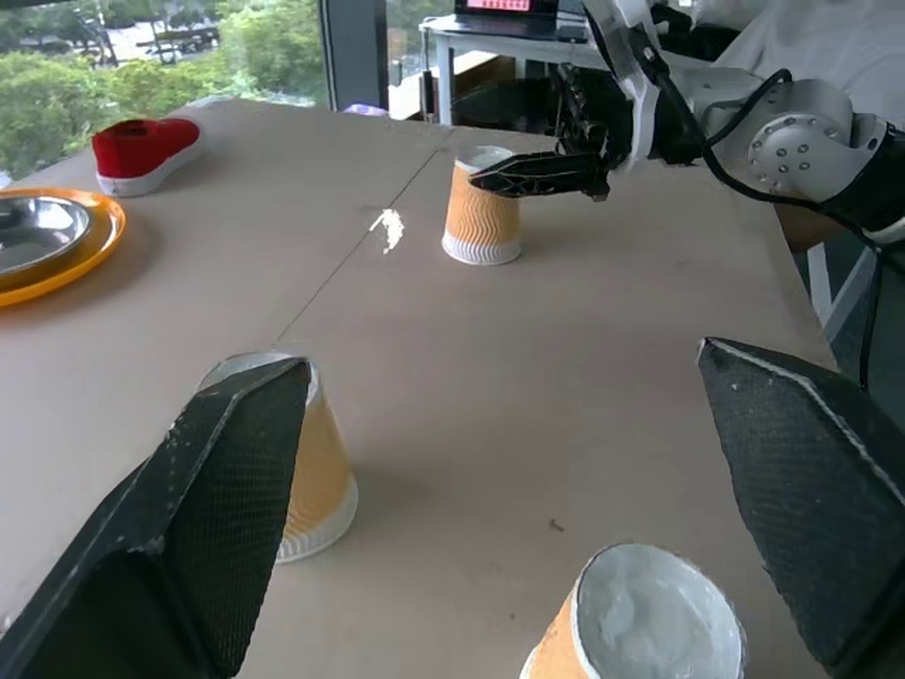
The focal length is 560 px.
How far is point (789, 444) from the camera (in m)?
0.075
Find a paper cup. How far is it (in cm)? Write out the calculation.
Position in the image: (482, 219)
Opposite edges: (482, 146), (482, 263)
Apparent size = 263 - 146 = 117 px
Real size ≈ 9.9 cm
Distance = focal length · real size / apparent size = 560 · 9.9 / 117 = 47.4 cm
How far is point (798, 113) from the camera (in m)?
0.328
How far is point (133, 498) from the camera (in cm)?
6.1
